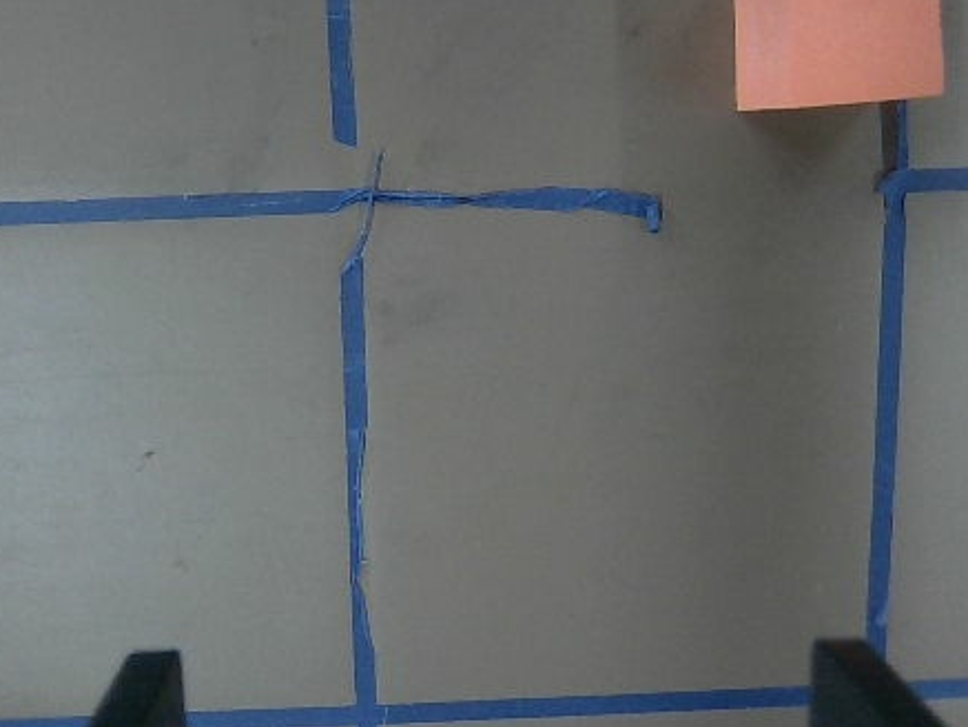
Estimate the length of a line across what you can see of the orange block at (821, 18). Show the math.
Real size ≈ 7.7 cm
Opposite edges: (735, 25), (938, 9)
Size in the image = √((938 - 735)² + (25 - 9)²) = 204 px
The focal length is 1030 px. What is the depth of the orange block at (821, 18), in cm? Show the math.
Distance from the camera = focal length · real size / size in the image = 1030 · 7.7 / 204 = 38.9 cm
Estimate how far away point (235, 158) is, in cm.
43.8
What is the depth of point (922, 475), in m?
0.466
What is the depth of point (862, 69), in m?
0.379
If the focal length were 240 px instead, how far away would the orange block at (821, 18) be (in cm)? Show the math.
Distance from the camera = focal length · real size / size in the image = 240 · 7.7 / 204 = 9.1 cm
